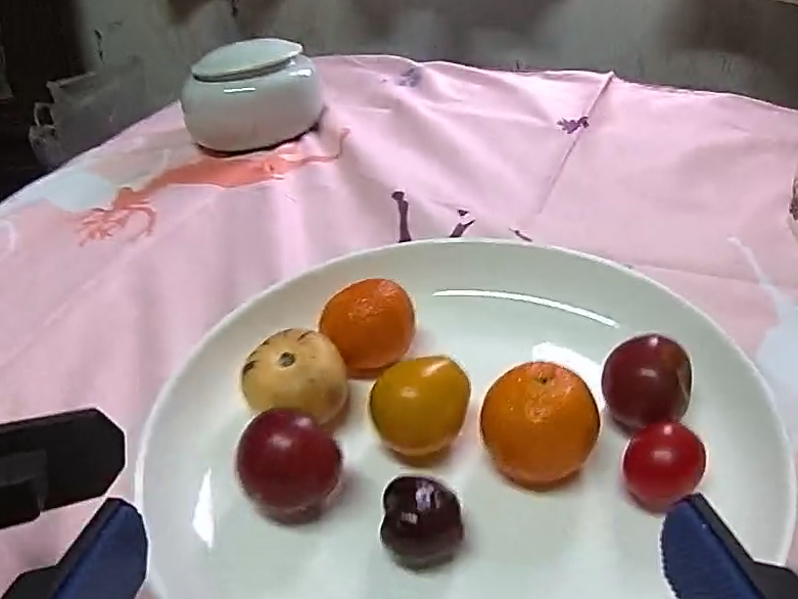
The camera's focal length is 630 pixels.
> If the orange-coloured fruit @ (537, 421) were slid straight up to the top edge of the photo, would it still be in the right half? Answer in JSON.
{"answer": "yes"}
> For the orange-coloured fruit @ (537, 421) to be deleted by the crop, which half of the frame should be trimmed off, right or left? Answer in JSON.
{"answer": "right"}
